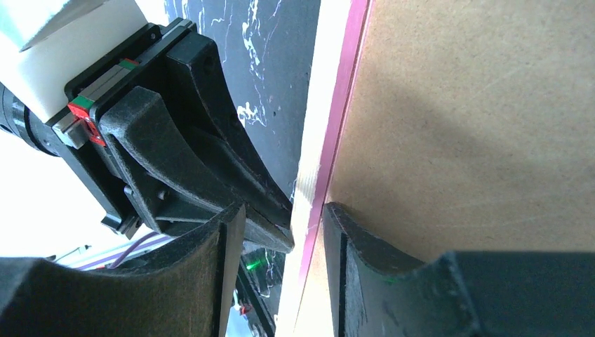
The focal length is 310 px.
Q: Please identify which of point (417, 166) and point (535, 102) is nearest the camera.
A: Point (535, 102).
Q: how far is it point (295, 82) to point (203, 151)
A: Approx. 2.5in.
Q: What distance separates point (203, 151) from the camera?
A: Approx. 6.0in.
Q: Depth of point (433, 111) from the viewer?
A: Approx. 3.7in.
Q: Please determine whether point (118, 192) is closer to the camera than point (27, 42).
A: No.
